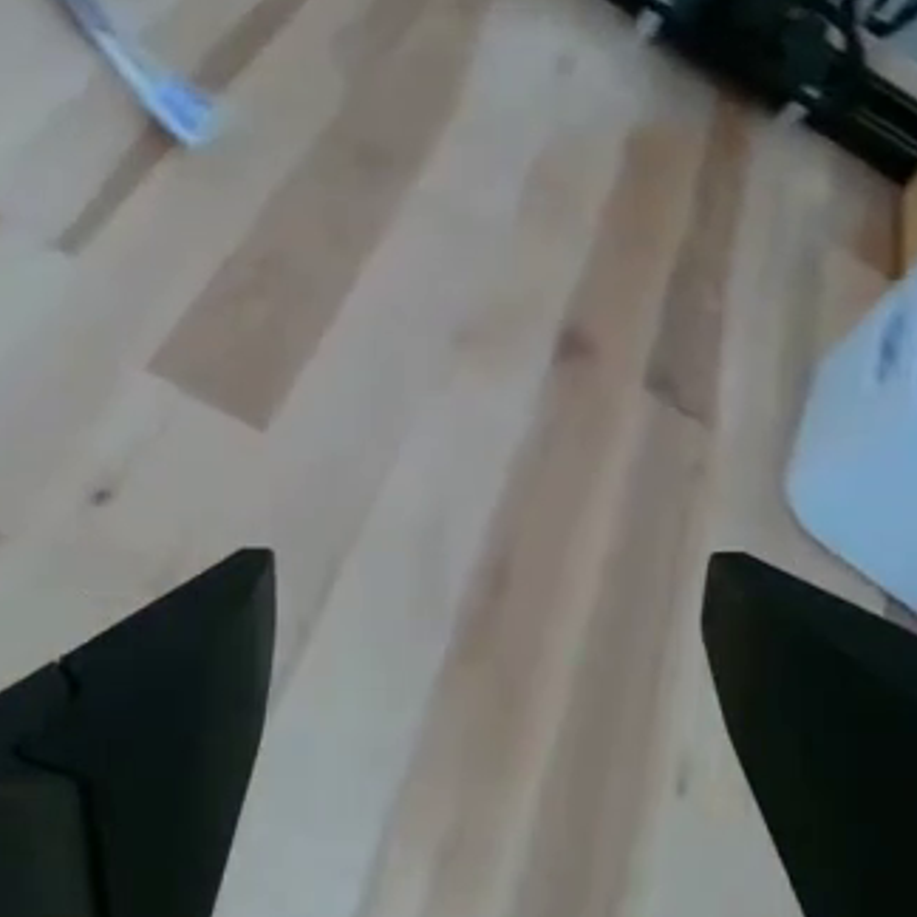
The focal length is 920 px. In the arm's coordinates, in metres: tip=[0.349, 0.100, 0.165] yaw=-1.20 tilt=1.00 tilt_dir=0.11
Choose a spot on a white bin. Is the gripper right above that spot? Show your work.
White bin: at (873, 454)
Where the gripper would land: (197, 846)
Offset right in the picture ≈ 0.236 m
Offset up in the picture ≈ 0.148 m
Picture right, in the arm's axes = (cos(yaw), sin(yaw)) = (cos(-1.20), sin(-1.20)) = (0.362, -0.932)
Picture up, in the arm's axes = (-sin(yaw), cos(yaw)) = (0.932, 0.362)
Move = offset right × picture right + offset up × picture up = 0.236 × (0.362, -0.932) + 0.148 × (0.932, 0.362) = (0.223, -0.166) m
New position = tip + move = (0.349, 0.100) + (0.223, -0.166) = (0.572, -0.066) m
Distance to move = √(0.223² + (-0.166)²) = 0.278 m
Lined up (within 0.02 m)? 0.278 ≥ 0.02, so no
